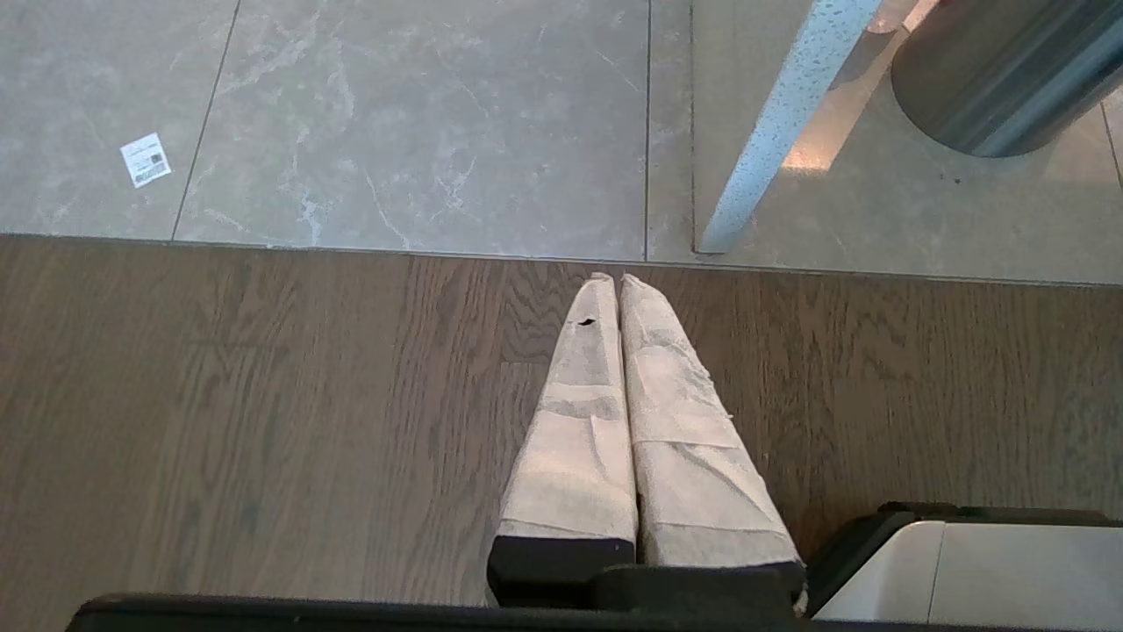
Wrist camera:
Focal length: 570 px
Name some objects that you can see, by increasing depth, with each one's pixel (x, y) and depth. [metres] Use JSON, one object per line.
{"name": "dark metal cylinder", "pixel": [989, 78], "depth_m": 0.682}
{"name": "white paper sticker", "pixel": [146, 161], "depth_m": 0.798}

